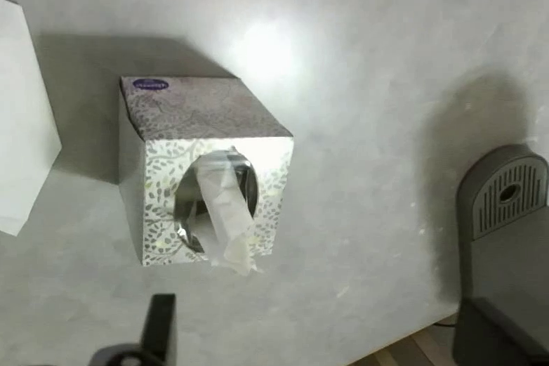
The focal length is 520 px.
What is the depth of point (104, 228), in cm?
53.8
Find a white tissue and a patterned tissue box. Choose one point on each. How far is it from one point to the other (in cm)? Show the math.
White tissue: at (221, 227), depth ≈ 35.5 cm
Patterned tissue box: at (190, 116), depth ≈ 38.7 cm
Difference across the image ≈ 8.8 cm
Depth difference = 38.7 − 35.5 = 3.2 cm
Distance = √(difference across the image² + depth difference²) = √(8.8² + 3.2²) = 9.4 cm
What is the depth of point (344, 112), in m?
0.533
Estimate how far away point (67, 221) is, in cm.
52.0
